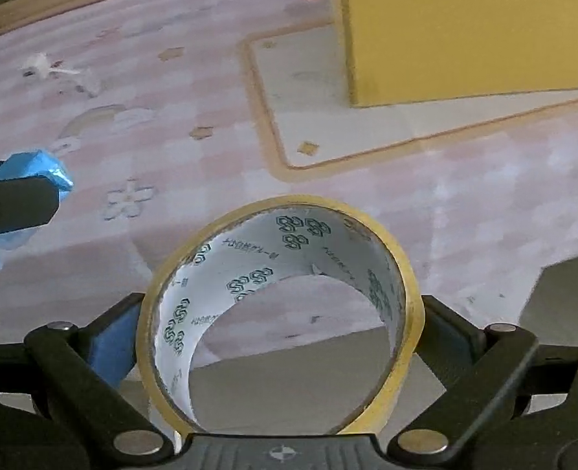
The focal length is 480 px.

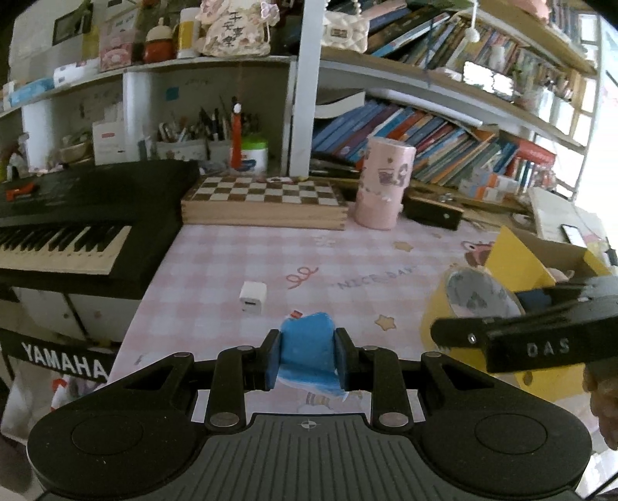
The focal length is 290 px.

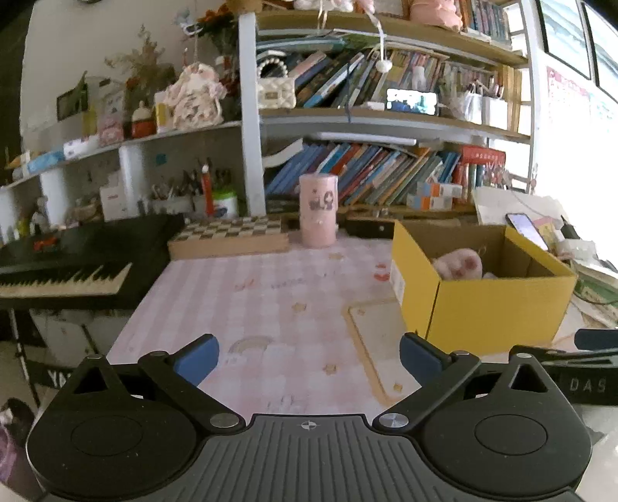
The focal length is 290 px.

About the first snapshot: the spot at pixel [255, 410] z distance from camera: 95.3 cm
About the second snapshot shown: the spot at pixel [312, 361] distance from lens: 12.9 cm
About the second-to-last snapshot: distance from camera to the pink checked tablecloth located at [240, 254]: 41.2 cm
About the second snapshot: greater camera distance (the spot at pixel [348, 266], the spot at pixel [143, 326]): The spot at pixel [348, 266]
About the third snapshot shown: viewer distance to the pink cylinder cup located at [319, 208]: 62.9 cm
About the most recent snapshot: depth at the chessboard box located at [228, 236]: 63.1 cm
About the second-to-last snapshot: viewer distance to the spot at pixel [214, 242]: 43.3 cm
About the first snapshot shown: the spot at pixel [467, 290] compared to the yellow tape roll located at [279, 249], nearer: The yellow tape roll located at [279, 249]
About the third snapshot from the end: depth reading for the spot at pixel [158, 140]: 35.3 cm
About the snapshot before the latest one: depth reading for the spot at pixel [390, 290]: 38.0 cm
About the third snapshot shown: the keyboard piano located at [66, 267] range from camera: 56.6 cm
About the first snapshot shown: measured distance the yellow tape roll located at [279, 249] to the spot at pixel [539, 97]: 28.5 cm
